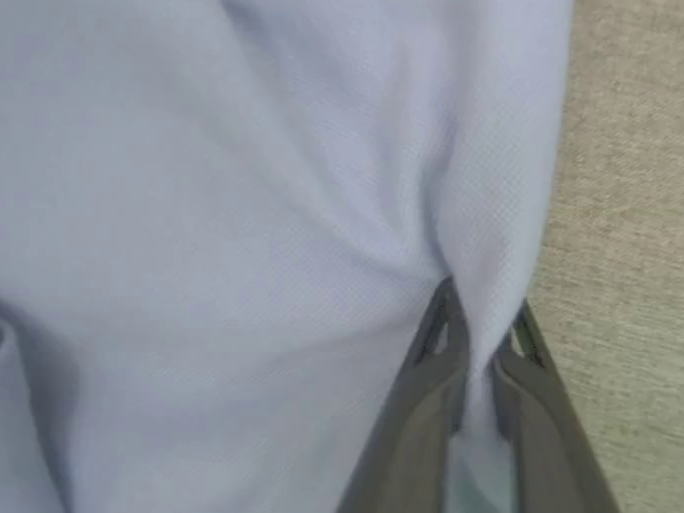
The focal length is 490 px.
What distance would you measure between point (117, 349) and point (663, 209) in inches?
5.41

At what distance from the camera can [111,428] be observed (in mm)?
141

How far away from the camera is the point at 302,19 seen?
111 mm

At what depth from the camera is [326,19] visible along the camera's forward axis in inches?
4.28

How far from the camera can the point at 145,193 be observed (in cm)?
13.3

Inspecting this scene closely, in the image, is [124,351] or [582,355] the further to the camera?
[124,351]

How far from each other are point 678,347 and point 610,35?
0.075 metres

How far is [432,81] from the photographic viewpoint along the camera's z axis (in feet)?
0.330

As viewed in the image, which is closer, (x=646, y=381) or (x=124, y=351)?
(x=646, y=381)

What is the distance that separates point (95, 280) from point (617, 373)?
0.127 meters

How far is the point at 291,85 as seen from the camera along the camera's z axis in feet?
0.383

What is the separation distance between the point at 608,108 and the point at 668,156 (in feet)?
0.059

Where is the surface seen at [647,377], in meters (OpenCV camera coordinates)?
(0.070, 0.028, 0.101)

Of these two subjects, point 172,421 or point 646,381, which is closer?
point 646,381

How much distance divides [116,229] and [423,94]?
0.271ft

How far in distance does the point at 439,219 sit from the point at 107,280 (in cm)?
8.4

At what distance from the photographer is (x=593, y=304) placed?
0.104 m

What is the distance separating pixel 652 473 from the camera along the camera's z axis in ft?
0.330

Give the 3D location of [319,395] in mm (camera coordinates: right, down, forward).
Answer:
(-5, 33, 120)

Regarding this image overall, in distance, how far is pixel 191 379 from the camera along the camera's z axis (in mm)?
132

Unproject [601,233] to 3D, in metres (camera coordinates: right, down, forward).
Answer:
(0.060, -0.005, 0.103)
